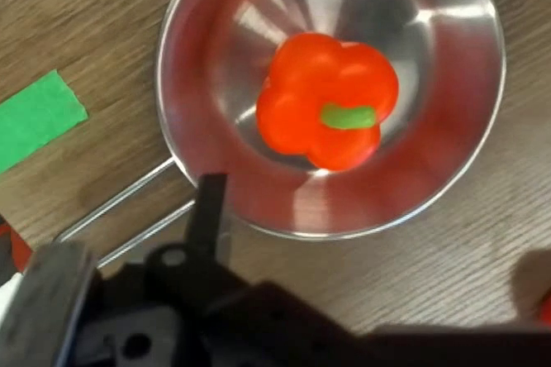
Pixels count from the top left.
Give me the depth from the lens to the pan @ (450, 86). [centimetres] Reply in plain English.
The pan @ (450, 86) sits 26.4 centimetres from the camera.
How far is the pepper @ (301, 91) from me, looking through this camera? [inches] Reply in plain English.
In camera coordinates, the pepper @ (301, 91) has a depth of 9.1 inches.
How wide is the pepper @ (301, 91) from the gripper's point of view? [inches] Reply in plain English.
A grasp on the pepper @ (301, 91) requires a jaw opening of about 1.9 inches.
